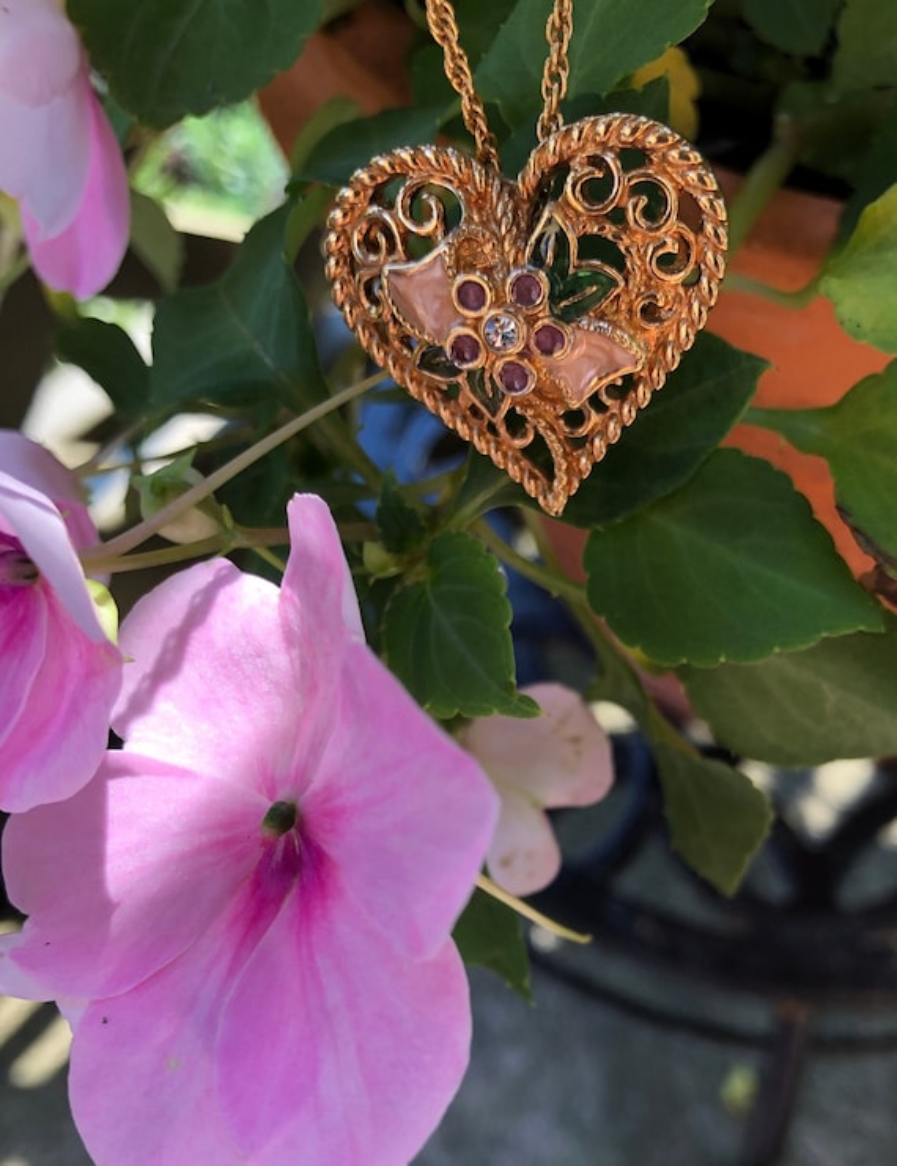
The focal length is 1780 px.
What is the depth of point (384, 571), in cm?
22.4
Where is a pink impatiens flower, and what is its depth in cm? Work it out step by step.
Position in the image: (538, 779)
Opposite edges: (515, 894), (559, 685)
Span in the image = √((559 − 515)² + (894 − 685)²) = 214 px
Actual span ≈ 3.2 cm
Depth = focal length × actual span ÷ span in the image = 1780 × 3.2 ÷ 214 = 26.6 cm
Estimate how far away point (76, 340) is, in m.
0.26
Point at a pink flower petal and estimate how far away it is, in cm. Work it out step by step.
Position in the image: (398, 809)
Opposite edges: (358, 645), (433, 951)
Span in the image = √((433 − 358)² + (951 − 645)²) = 315 px
Actual span ≈ 2.8 cm
Depth = focal length × actual span ÷ span in the image = 1780 × 2.8 ÷ 315 = 15.8 cm
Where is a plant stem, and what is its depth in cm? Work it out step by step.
Position in the image: (224, 475)
Opposite edges: (85, 564), (378, 372)
Span in the image = √((378 − 85)² + (564 − 372)²) = 350 px
Actual span ≈ 3.8 cm
Depth = focal length × actual span ÷ span in the image = 1780 × 3.8 ÷ 350 = 19.3 cm
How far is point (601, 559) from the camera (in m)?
0.22
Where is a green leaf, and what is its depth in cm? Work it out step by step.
Position in the image: (726, 570)
Opposite edges: (587, 567), (852, 576)
Span in the image = √((852 − 587)² + (576 − 567)²) = 265 px
Actual span ≈ 3.2 cm
Depth = focal length × actual span ÷ span in the image = 1780 × 3.2 ÷ 265 = 21.5 cm
